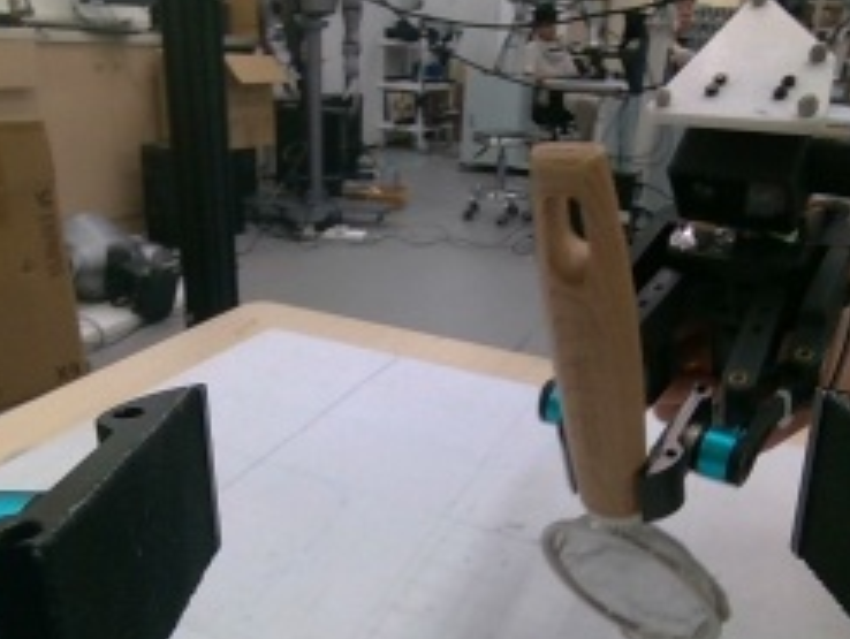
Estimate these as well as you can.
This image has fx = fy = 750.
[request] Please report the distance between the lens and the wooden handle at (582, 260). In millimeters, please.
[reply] ~169 mm
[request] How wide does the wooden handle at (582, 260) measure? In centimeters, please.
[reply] ~2.0 cm
